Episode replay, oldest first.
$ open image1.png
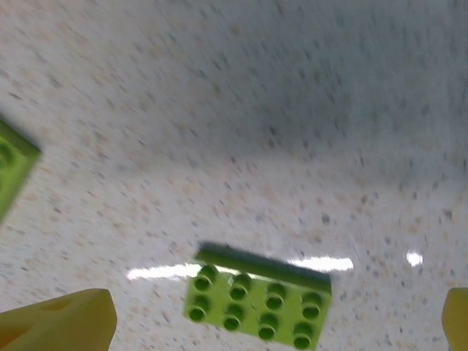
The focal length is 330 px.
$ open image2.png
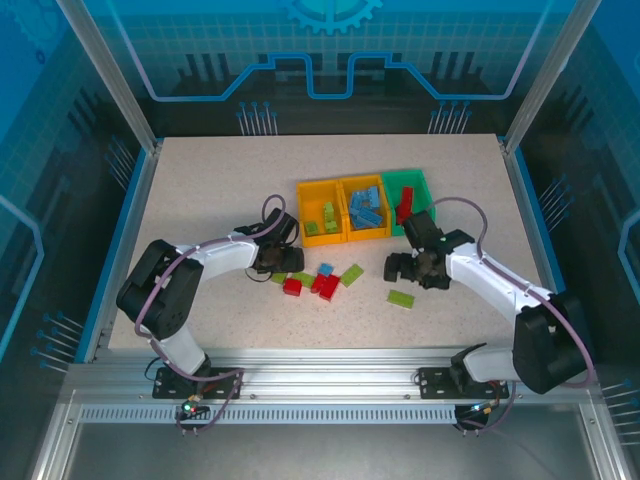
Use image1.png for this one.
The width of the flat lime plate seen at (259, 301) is 34 millimetres.
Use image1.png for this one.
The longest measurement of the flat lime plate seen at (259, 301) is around 61 millimetres.
